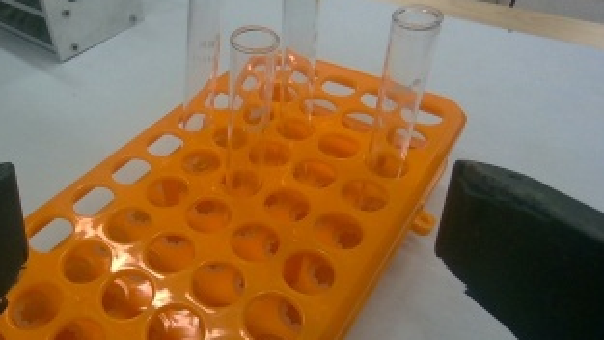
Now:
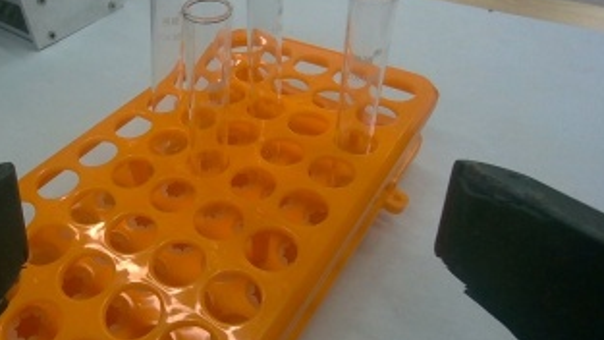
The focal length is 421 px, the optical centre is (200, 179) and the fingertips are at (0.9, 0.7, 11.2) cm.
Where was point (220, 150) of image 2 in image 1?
[253, 170]
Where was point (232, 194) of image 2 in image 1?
[267, 215]
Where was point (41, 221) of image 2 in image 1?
[78, 237]
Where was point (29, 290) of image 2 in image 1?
[71, 308]
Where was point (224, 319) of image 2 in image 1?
out of view
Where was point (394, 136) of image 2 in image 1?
[425, 159]
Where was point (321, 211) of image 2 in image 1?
[351, 233]
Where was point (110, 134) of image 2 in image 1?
[143, 151]
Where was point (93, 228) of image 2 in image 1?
[130, 247]
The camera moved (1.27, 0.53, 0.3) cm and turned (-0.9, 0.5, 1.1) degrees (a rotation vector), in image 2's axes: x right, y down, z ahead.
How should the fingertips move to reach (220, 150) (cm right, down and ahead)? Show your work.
Same point in image 1: (253, 170)
Lens distortion: small
Without the rotation = (253, 170) rotated by (0.9, -0.5, -1.1) degrees = (249, 162)
Disparity in x = 249 - 220 = 29 px
Pixels from centre = 249 - 200 = 49 px
Depth = (focal length · move right - pixels from centre · move ahead) / disparity = (421 · 1.27 - 49 · 0.3) / 29 = (534.67 - 14.7) / 29 = 519.97 / 29 = 17.9 cm
Right of the camera = (x - centre x) · depth / focal length = (220 - 200) · 17.9 / 421 = 0.9 cm
Down from the camera = (y - centre y) · depth / focal length = (150 - 179) · 17.9 / 421 = -1.2 cm
Offset = (right, down, depth) - fingertips = (0.9, -1.2, 17.9) - (0.9, 0.7, 11.2) = (0.0, -1.9, 6.7) cm
Between the fingers? no
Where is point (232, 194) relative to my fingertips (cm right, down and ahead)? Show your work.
Same point in image 1: (267, 215)
Lens distortion: small
Without the rotation = (267, 215) rotated by (0.9, -0.5, -1.1) degrees = (264, 207)
Disparity in x = 264 - 232 = 32 px
Pixels from centre = 264 - 200 = 64 px
Depth = (focal length · move right - pixels from centre · move ahead) / disparity = (421 · 1.27 - 64 · 0.3) / 32 = (534.67 - 19.2) / 32 = 515.47 / 32 = 16.1 cm
Right of the camera = (x - centre x) · depth / focal length = (232 - 200) · 16.1 / 421 = 1.2 cm
Down from the camera = (y - centre y) · depth / focal length = (194 - 179) · 16.1 / 421 = 0.6 cm
Offset = (right, down, depth) - fingertips = (1.2, 0.6, 16.1) - (0.9, 0.7, 11.2) = (0.3, -0.1, 4.9) cm
Between the fingers? no
